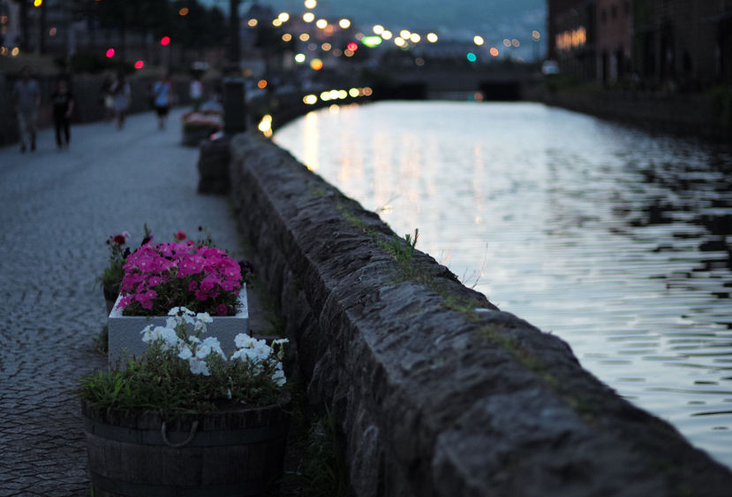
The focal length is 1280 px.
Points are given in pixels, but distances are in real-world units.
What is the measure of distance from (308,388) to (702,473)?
357cm

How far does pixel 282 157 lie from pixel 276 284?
226 inches

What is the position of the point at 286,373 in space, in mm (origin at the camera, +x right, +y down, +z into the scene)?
(-473, 744, 7603)

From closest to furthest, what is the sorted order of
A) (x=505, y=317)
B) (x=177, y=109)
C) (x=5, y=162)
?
(x=505, y=317) < (x=5, y=162) < (x=177, y=109)

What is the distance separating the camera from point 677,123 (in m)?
49.4

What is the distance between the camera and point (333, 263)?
6898 millimetres

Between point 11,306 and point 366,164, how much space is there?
2426cm

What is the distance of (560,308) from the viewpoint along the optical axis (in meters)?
12.3

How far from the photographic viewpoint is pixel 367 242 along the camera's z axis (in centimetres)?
709

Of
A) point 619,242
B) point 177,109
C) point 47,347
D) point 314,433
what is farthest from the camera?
point 177,109

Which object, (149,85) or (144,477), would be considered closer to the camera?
(144,477)

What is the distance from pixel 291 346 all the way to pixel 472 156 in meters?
30.1

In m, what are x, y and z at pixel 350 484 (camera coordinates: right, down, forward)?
(-0.06, 0.93, 5.05)

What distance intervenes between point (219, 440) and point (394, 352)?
83cm

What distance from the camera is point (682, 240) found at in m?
17.8

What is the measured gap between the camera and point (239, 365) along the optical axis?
17.6 feet

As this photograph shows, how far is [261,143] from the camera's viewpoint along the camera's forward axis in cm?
1898

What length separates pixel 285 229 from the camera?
9237 millimetres

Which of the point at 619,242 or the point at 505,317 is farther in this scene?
the point at 619,242

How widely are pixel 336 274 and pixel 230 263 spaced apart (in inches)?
25.8

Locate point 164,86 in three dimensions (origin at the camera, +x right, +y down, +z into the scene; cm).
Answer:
(-645, -519, 4071)

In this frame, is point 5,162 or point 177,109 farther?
point 177,109

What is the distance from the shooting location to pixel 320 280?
6882 mm
